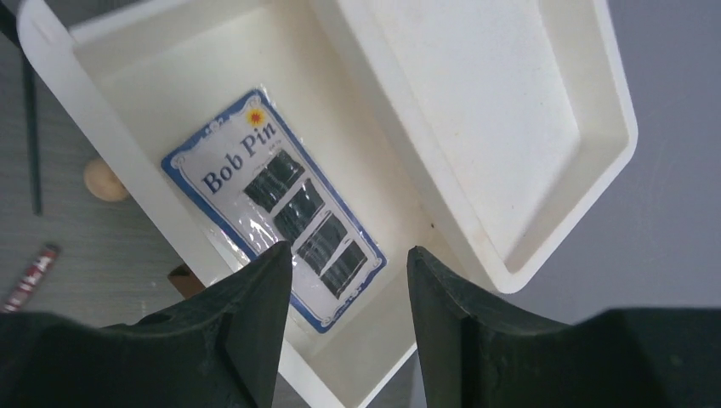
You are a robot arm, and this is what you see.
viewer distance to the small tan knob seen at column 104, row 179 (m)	0.286
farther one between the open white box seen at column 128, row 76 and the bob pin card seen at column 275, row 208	bob pin card
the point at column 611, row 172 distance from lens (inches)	11.9
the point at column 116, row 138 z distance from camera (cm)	14.4
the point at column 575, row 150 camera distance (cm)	32.3
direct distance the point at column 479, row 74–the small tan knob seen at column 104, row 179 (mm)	293
